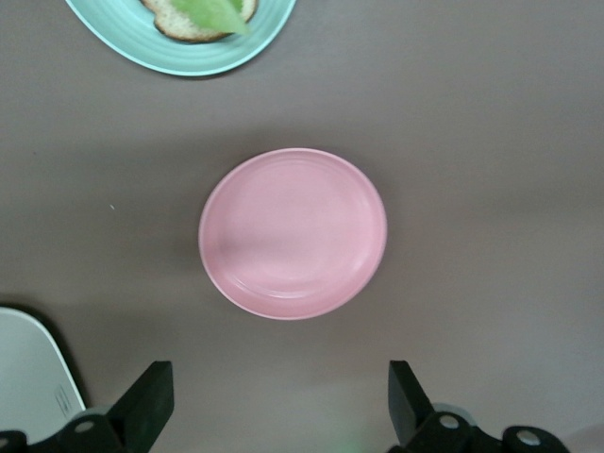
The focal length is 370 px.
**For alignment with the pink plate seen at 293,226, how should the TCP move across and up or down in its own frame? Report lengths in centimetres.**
0.3 centimetres to the left / 4.5 centimetres up

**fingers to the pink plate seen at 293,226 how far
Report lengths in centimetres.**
25.1 centimetres

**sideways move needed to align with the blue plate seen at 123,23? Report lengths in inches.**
5.5 inches to the left

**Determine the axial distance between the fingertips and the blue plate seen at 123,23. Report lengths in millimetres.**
156 millimetres

